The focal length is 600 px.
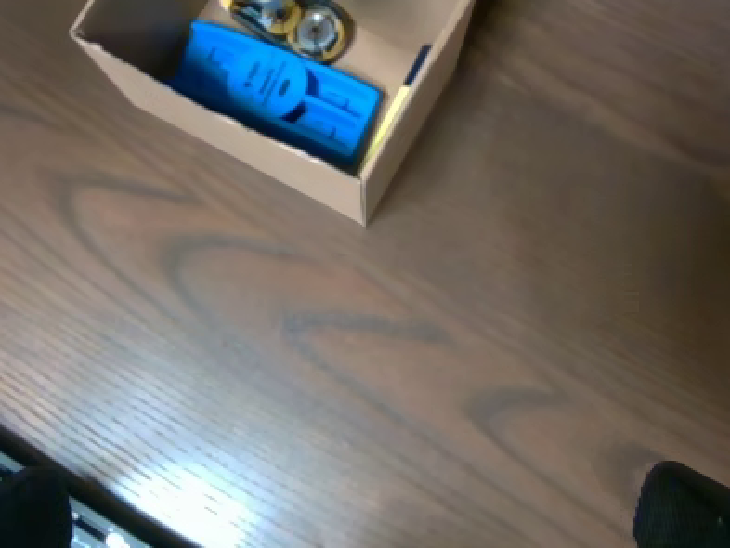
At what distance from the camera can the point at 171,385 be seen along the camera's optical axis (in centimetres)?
40.4

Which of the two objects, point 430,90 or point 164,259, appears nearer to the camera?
point 430,90

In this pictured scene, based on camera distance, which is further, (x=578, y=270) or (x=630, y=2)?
(x=630, y=2)

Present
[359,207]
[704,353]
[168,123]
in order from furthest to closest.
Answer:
[168,123] → [704,353] → [359,207]

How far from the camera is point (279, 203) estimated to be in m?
0.423

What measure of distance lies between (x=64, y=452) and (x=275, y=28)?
0.328m

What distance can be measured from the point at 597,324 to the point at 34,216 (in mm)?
400

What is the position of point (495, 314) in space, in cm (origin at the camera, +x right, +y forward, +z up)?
(8.7, 41.0, -2.8)

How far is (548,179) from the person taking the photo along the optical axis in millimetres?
425

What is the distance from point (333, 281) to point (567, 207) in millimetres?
170

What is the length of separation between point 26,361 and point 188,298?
0.121m

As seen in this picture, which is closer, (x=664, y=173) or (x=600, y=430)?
(x=600, y=430)

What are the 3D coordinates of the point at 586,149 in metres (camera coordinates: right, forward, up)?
(0.154, 0.428, 0.087)

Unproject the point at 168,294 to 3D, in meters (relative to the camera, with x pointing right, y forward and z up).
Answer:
(-0.137, 0.414, -0.014)

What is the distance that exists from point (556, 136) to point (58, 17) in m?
0.377

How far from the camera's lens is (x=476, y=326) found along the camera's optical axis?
0.409m

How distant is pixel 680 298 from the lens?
41.1 centimetres

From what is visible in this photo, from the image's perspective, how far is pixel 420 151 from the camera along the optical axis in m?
0.429

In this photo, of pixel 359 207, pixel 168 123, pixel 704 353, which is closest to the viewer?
pixel 359 207

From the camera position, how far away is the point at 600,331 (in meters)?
0.408

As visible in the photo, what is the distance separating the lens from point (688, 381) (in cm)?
40.2

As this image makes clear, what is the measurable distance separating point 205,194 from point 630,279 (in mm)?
299

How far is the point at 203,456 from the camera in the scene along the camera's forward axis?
39.6cm
